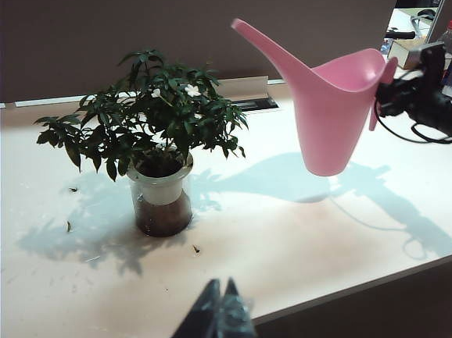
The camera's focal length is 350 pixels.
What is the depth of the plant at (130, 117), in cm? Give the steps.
Real size ~ 24.1 cm
Edge pixels: (36, 141), (220, 96)
Size in pixels = sqrt((220 - 36)**2 + (141 - 96)**2) = 189 px
Distance = focal length * real size / size in pixels = 350 * 24.1 / 189 = 44.6 cm
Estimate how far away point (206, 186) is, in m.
0.76
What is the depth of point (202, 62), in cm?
100.6
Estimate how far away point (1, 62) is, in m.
0.83
